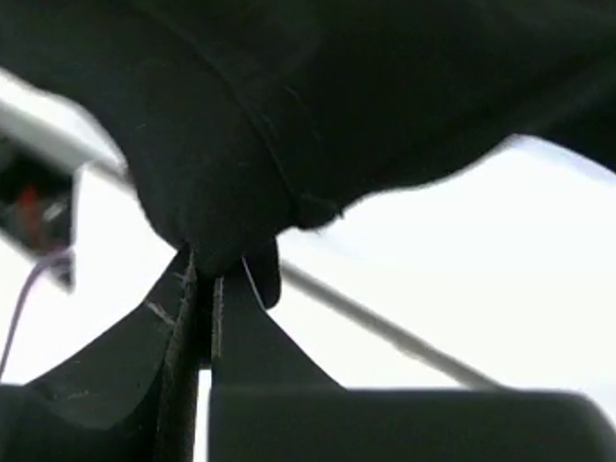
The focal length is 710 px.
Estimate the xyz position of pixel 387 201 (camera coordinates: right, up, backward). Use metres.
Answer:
(0.044, 0.018, -0.407)

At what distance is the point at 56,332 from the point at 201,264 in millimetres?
574

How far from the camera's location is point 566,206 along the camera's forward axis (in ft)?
1.14

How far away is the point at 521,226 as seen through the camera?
36.4 centimetres

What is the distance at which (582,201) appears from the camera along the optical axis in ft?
1.13

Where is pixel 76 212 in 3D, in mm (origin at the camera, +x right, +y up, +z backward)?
(-197, 16, -589)

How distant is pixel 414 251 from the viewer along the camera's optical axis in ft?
1.33

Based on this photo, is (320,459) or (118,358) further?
(118,358)

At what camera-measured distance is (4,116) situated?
24.78 inches

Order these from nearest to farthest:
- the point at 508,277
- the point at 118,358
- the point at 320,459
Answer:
the point at 320,459
the point at 118,358
the point at 508,277

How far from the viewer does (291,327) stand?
465 millimetres

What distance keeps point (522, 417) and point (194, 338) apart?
64mm

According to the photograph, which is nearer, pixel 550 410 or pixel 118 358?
pixel 550 410

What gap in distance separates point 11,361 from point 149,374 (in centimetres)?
71.6

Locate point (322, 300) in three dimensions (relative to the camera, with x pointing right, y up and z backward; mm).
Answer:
(8, -42, -446)

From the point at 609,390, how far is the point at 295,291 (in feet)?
0.60

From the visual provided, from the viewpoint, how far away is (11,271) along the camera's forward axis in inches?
26.75

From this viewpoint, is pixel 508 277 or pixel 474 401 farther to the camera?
pixel 508 277

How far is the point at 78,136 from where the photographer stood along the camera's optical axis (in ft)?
1.87

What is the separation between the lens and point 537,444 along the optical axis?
3.4cm

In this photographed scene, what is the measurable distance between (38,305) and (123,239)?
168mm

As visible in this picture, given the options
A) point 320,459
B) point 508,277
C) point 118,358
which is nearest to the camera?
point 320,459
